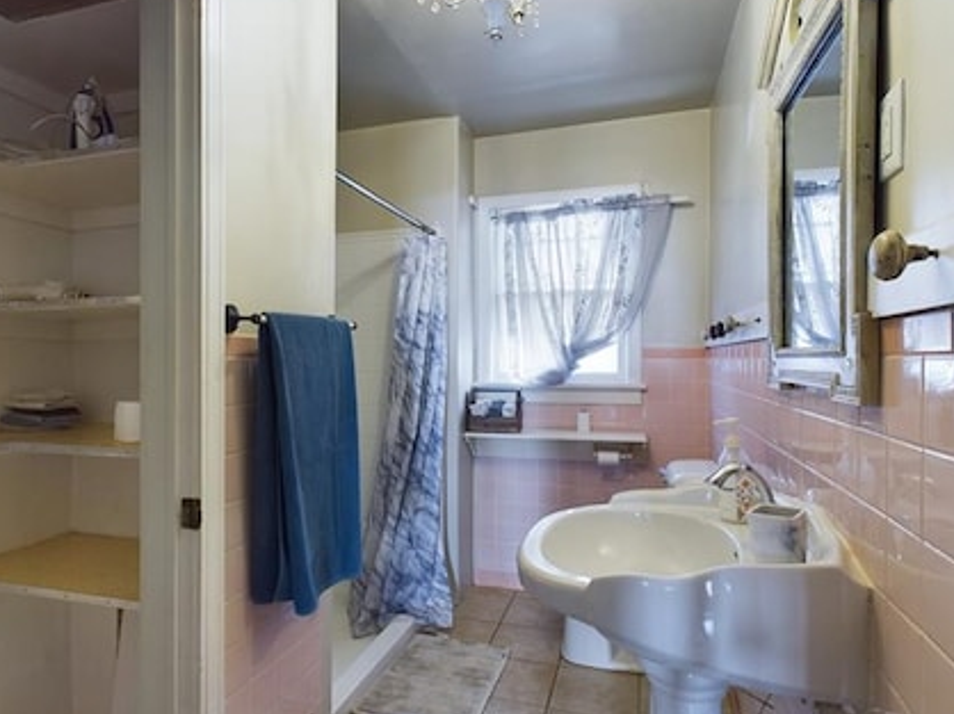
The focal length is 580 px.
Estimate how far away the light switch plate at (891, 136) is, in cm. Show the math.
Edges: (893, 84), (890, 178)
True span ≈ 12.8 cm
Apparent span = √((893 - 890)² + (178 - 84)²) = 94 px
Depth = focal length × true span / apparent span = 580 × 12.8 / 94 = 79.0 cm
